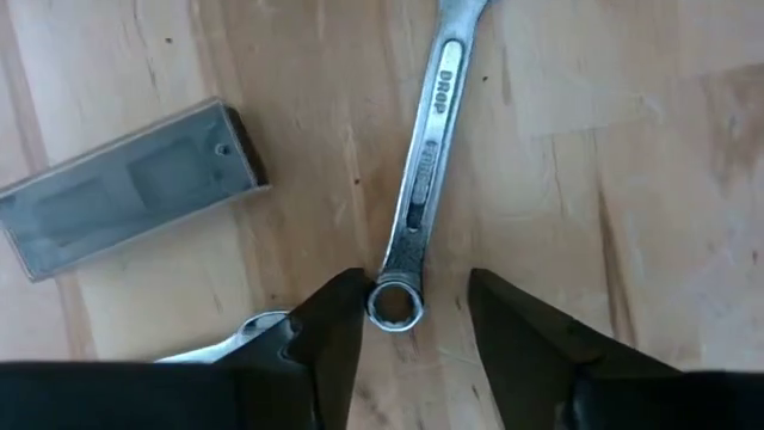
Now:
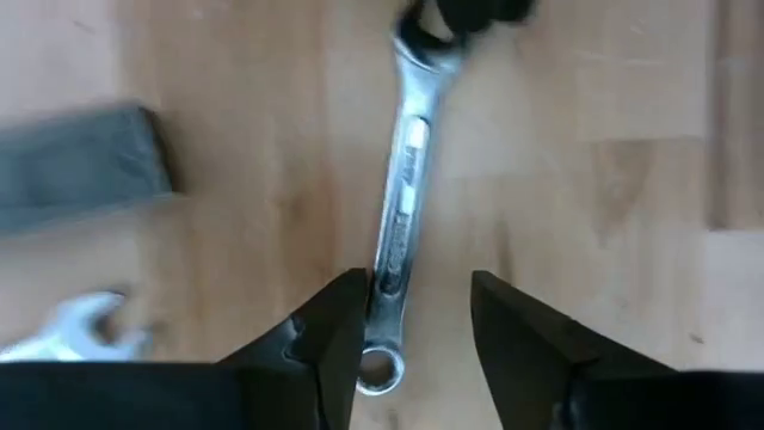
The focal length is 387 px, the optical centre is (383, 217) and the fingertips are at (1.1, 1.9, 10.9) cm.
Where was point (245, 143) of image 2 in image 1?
[322, 126]
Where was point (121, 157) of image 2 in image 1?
[212, 155]
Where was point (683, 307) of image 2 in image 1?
out of view
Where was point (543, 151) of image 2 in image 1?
[637, 91]
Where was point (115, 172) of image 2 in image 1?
[209, 172]
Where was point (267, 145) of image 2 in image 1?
[343, 124]
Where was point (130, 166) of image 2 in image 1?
[221, 164]
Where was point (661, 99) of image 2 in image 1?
out of view
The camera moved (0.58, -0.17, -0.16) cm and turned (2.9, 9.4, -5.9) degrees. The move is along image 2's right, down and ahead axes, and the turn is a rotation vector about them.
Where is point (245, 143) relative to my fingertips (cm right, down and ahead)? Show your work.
Same point in image 1: (322, 126)
Lens distortion: small
With the camera's turn undone = (322, 126) rotated by (-2.9, -9.4, 5.9) degrees = (265, 134)
Parallax in x = 265 − 245 = 20 px
Pixels from centre = 265 − 383 = -118 px
Depth = (focal length × move right − pixels from centre × move ahead) / parallax = (387 × 0.58 − (-118) × (-0.16)) / 20 = (224.46 − 18.88) / 20 = 205.58 / 20 = 10.3 cm
Right of the camera = (x − centre x) × depth / focal length = (245 − 383) × 10.3 / 387 = -3.7 cm
Down from the camera = (y − centre y) × depth / focal length = (143 − 217) × 10.3 / 387 = -2.0 cm
Offset = (right, down, depth) − fingertips = (-3.7, -2.0, 10.3) − (1.1, 1.9, 10.9) = (-4.8, -3.9, -0.6) cm
Would closing now pinch that exact spot? no
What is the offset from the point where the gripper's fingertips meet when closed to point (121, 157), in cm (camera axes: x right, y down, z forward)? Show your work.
Same point in image 1: (212, 155)
Lens distortion: small, but there's too little parallax to triangulate reliably
Depth ≈ 9.0 cm
Right of the camera = (x − centre x) × depth / focal length = (121 − 383) × 9.0 / 387 = -6.1 cm
Down from the camera = (y − centre y) × depth / focal length = (157 − 217) × 9.0 / 387 = -1.4 cm
Offset = (right, down, depth) − fingertips = (-6.1, -1.4, 9.0) − (1.1, 1.9, 10.9) = (-7.2, -3.3, -1.9) cm
Would closing now pinch that exact spot? no
